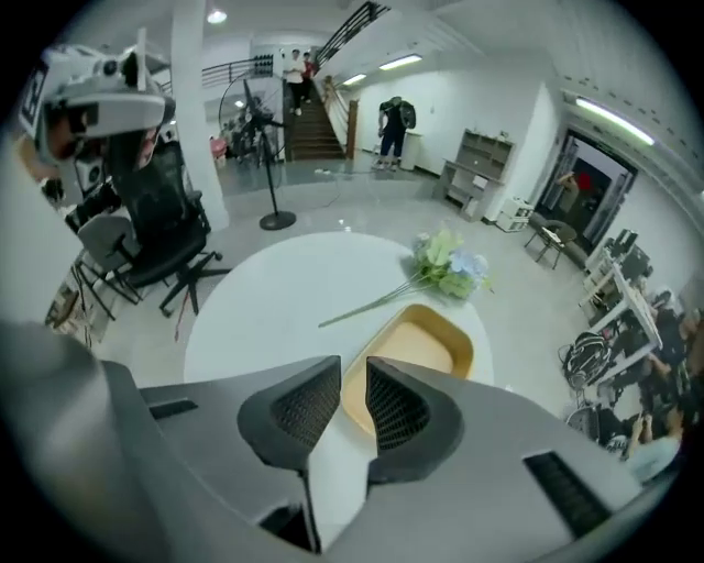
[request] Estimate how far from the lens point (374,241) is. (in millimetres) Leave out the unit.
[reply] 444
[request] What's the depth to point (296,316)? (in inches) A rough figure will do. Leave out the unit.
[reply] 11
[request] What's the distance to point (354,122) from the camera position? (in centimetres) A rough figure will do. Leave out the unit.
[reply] 304
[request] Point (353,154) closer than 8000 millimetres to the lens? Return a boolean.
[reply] true
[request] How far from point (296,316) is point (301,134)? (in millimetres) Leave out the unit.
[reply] 4795
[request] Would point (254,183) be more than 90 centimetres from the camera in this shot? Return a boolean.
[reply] true
